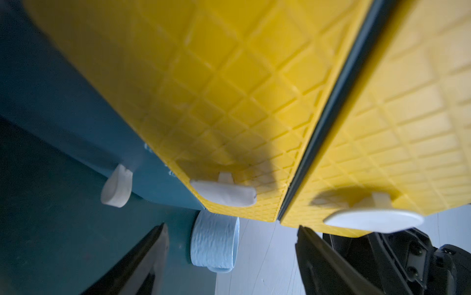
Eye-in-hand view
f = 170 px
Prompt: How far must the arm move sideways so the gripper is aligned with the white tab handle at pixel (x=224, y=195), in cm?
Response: left: 0.5

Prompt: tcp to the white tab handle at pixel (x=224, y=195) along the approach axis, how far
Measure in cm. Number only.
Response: 0.9

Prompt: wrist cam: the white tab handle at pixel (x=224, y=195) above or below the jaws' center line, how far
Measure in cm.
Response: up: 2.1

